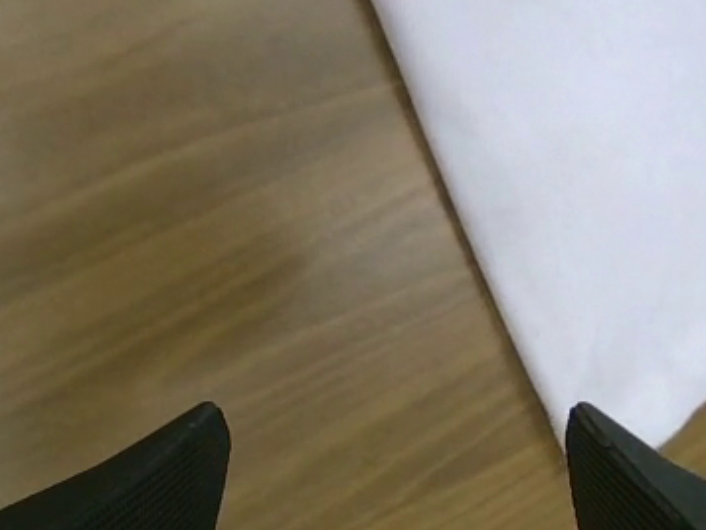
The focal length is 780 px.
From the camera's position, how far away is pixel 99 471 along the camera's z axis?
0.109 meters

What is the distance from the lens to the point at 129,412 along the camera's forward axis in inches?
8.22

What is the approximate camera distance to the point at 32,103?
7.41 inches

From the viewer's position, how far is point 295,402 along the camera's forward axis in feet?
0.733

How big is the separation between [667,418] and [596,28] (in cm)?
12.9

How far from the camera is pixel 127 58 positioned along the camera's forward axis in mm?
193

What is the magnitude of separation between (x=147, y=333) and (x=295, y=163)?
59 mm

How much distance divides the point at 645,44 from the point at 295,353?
139 mm

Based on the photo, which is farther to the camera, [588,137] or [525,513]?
[525,513]

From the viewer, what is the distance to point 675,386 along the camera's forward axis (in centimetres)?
25.5

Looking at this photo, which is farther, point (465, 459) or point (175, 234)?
point (465, 459)

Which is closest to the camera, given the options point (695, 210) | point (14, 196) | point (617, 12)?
point (14, 196)

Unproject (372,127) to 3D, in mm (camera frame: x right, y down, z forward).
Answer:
(6, -37, 215)

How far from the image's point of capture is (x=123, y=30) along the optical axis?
0.191m

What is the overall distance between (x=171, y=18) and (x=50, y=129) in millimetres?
39

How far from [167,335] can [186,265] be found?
19 mm

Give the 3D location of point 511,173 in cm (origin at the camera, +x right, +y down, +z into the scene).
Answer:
(4.6, -2.7, 22.6)

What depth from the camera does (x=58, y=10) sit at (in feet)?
0.612

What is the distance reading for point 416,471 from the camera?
0.790 ft

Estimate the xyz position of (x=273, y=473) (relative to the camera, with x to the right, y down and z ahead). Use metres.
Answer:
(-0.023, 0.061, 0.225)

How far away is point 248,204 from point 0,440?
0.086m

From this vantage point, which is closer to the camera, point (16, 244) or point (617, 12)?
point (16, 244)

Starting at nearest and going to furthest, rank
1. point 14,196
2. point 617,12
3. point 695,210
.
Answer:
point 14,196 → point 617,12 → point 695,210
